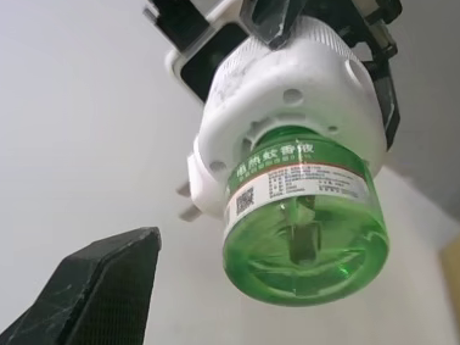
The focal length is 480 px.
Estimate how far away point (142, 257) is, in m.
0.090
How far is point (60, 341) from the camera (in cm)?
6.1
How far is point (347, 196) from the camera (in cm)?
11.3
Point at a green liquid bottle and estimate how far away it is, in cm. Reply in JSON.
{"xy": [306, 240], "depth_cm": 11.9}
